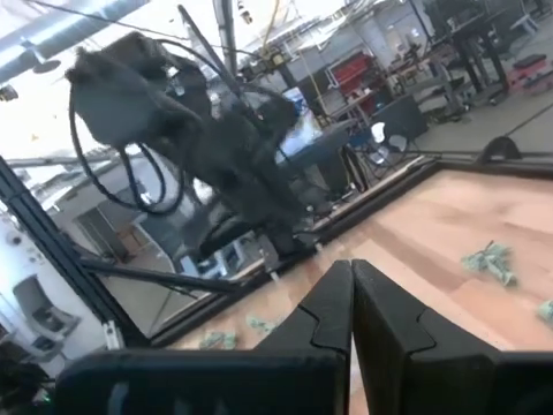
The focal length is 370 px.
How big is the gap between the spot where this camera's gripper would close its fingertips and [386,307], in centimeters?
3.4

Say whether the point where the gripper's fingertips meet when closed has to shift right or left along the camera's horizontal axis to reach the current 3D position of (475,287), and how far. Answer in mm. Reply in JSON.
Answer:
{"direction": "right", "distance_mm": 192}

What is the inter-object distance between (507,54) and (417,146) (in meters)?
1.461

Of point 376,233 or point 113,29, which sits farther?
point 113,29

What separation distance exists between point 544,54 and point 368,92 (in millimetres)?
1958

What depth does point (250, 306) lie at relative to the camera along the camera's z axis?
710mm

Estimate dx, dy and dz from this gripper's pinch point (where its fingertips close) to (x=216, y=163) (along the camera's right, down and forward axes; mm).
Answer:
(-81, -64, 277)

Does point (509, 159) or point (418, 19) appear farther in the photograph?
point (418, 19)

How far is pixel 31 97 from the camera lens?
3.787 metres

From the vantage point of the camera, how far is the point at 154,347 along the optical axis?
31.11 inches

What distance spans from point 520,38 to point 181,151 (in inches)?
205.56

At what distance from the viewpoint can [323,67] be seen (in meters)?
4.367

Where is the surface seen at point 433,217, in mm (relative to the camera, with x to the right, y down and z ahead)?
(260, 16, 595)

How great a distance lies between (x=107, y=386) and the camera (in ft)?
0.126

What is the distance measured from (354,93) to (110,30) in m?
2.608

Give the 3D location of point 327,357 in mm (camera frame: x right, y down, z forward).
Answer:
(5, 14, 36)

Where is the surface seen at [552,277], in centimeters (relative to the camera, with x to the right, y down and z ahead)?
(26.4, 6.7, 33.1)

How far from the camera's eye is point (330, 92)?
4.401 m

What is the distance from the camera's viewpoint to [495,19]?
423.3 centimetres

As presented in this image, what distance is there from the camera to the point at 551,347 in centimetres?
27.2

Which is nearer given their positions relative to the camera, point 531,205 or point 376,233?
point 531,205

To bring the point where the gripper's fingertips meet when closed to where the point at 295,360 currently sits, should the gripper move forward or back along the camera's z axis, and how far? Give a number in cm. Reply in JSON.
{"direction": "back", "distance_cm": 7.2}

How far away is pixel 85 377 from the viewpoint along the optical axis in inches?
1.51

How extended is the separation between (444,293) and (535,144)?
3271 mm

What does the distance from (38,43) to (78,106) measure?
13.189 feet

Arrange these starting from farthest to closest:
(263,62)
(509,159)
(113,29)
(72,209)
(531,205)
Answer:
(72,209) > (113,29) > (263,62) > (509,159) > (531,205)

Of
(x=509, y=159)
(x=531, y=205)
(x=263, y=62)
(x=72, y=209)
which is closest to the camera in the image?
(x=531, y=205)
